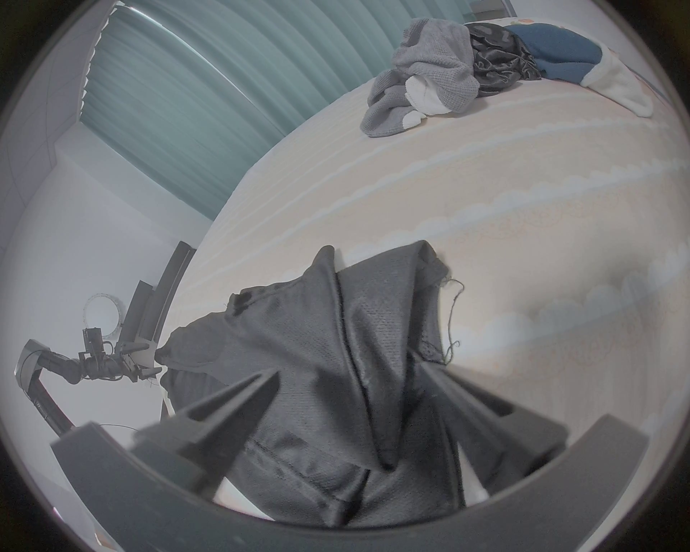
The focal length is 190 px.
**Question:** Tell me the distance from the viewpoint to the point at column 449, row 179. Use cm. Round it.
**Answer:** roughly 13 centimeters

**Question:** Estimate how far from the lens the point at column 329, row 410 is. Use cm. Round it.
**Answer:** roughly 8 centimeters

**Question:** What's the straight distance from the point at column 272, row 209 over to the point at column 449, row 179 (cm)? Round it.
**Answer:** roughly 30 centimeters

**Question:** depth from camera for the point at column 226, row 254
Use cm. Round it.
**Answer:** roughly 39 centimeters

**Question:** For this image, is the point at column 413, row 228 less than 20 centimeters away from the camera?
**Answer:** yep

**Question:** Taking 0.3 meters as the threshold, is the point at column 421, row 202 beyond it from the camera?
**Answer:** nope

